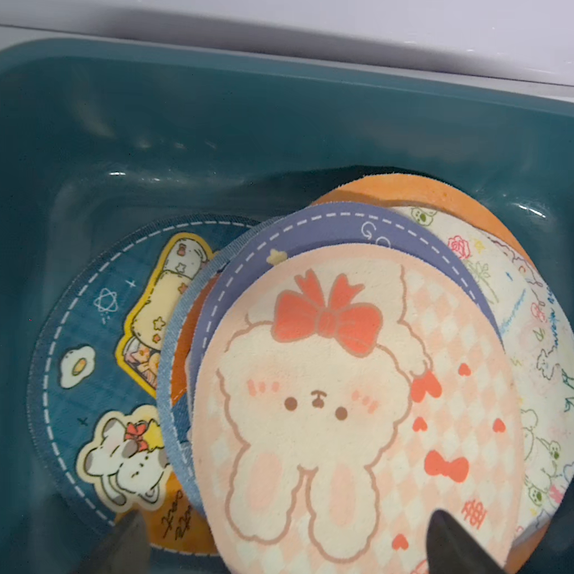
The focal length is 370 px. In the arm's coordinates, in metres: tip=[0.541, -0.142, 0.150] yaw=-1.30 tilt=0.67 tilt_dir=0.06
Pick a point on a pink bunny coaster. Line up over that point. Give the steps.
Pink bunny coaster: pixel (317, 395)
Where the gripper would land: (266, 469)
Offset right in the picture: about 0.024 m
Offset up in the picture: about 0.032 m
Picture right, in the arm's axes = (cos(yaw), sin(yaw)) = (cos(-1.30), sin(-1.30)) = (0.267, -0.964)
Picture up, in the arm's axes = (-sin(yaw), cos(yaw)) = (0.964, 0.267)
Move = offset right * picture right + offset up * picture up = 0.024 * (0.267, -0.964) + 0.032 * (0.964, 0.267) = (0.037, -0.015) m
New position = tip + move = (0.541, -0.142) + (0.037, -0.015) = (0.578, -0.157) m
Length of the move = sqrt(0.037^2 + (-0.015)^2) = 0.040 m
Already lined up (within 0.02 m)? 0.040 >= 0.02, so no
